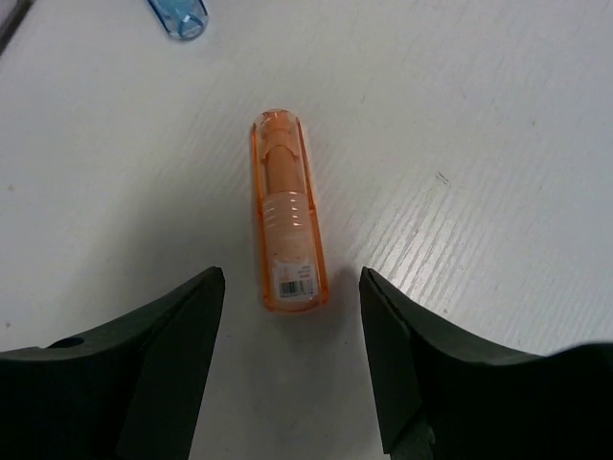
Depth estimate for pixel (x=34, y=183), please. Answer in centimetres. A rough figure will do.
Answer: 17 cm
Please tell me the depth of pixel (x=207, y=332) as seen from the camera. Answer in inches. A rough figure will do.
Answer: 5 in
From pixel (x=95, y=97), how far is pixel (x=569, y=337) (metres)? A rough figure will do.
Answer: 0.23 m
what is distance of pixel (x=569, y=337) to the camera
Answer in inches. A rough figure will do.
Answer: 6 in
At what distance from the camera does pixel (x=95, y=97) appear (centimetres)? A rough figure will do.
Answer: 17 cm
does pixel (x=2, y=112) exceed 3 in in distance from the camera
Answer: yes
